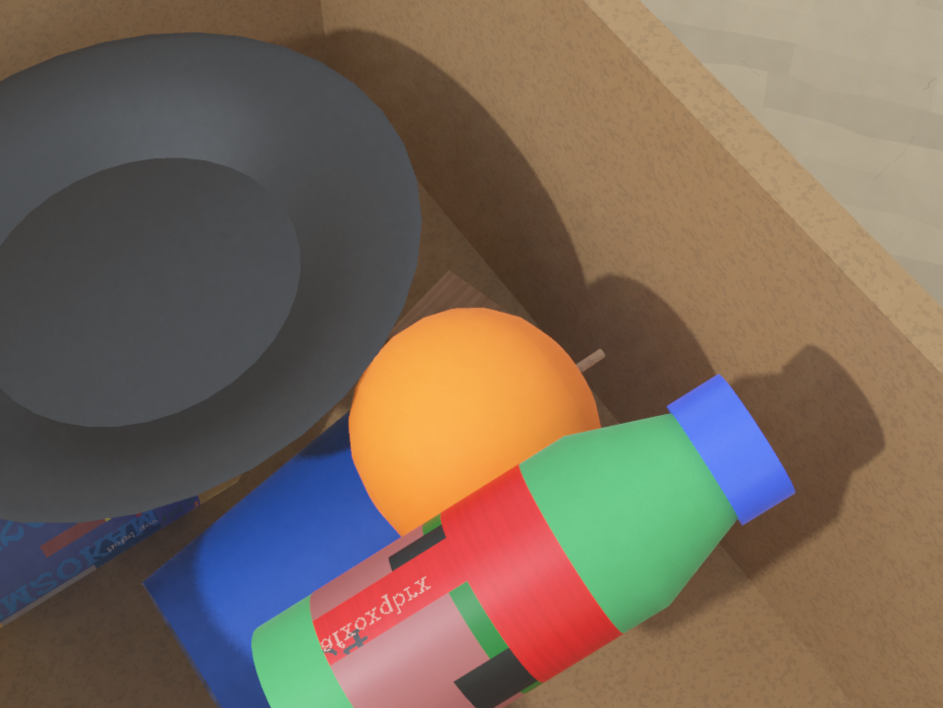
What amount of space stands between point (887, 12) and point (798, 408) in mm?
268

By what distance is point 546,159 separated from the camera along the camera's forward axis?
42.4 centimetres

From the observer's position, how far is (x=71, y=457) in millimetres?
356

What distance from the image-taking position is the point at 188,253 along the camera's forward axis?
1.302 ft

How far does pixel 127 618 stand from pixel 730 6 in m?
0.331

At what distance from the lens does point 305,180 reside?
15.78 inches

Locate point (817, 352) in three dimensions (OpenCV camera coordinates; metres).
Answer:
(0.084, 0.000, 0.349)

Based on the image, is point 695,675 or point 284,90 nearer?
point 284,90

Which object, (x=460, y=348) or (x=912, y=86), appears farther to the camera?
(x=912, y=86)

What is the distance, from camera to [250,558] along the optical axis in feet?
1.262

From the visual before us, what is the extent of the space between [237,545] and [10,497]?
0.067 m

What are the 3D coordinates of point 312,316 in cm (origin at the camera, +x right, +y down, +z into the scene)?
(-4.1, -1.0, 37.4)

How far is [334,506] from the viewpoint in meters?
0.388

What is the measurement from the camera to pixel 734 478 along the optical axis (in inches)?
11.65

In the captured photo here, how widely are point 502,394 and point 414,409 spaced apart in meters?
0.021

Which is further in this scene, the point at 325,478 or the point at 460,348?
the point at 325,478

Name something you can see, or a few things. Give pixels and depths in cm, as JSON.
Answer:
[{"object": "plate", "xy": [186, 265], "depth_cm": 39.4}]

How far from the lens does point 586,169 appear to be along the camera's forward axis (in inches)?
15.92
